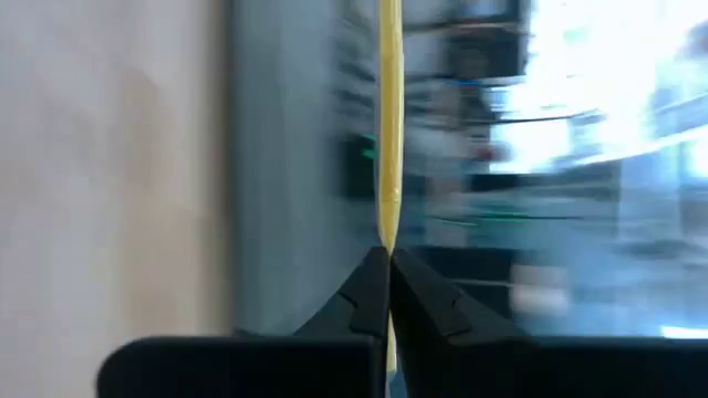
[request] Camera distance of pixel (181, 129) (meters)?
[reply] Around 0.310 m.
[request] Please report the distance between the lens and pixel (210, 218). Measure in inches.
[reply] Around 13.2 in.
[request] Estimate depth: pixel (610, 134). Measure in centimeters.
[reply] Around 283.6 cm.
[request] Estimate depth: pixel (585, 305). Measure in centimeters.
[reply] Around 278.6 cm.
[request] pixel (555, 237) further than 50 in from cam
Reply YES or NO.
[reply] YES.
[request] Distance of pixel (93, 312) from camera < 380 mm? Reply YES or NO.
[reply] YES.
